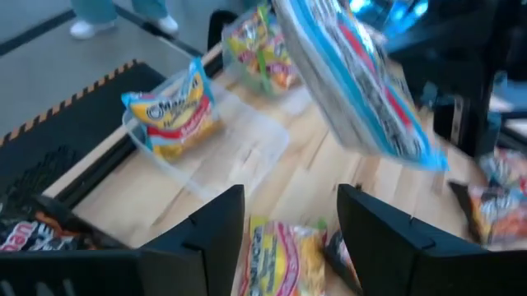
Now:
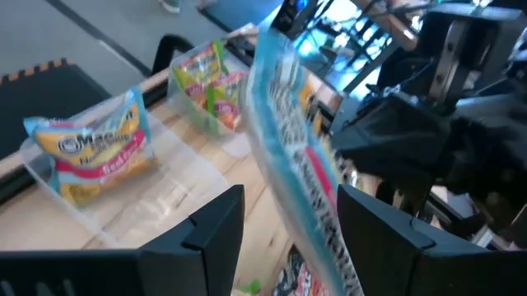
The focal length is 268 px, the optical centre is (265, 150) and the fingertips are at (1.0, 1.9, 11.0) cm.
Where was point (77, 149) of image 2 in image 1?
[160, 114]
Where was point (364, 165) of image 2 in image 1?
[411, 70]
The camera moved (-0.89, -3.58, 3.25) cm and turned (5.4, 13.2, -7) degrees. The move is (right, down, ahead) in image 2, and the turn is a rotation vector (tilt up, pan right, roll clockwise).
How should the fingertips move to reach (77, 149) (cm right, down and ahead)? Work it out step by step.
Same point in image 1: (160, 114)
Lens distortion: small
With the camera's turn undone = (160, 114) rotated by (-5.4, -13.2, 7) degrees = (87, 119)
Shift in y = 119 − 149 = -30 px
Pixels from centre = 119 − 150 = -31 px
Depth = (focal length × move down − pixels from centre × move ahead) ÷ shift = (268 × (-3.58) − (-31) × 3.25) ÷ (-30) = (-959.44 − (-100.75)) ÷ (-30) = -858.69 ÷ (-30) = 28.6 cm
Right of the camera ≈ -20.4 cm
Down from the camera ≈ -0.1 cm
Offset = (right, down, depth) − fingertips = (-20.4, -0.1, 28.6) − (1.0, 1.9, 11.0) = (-21.4, -2.0, 17.6) cm
Between the fingers? no
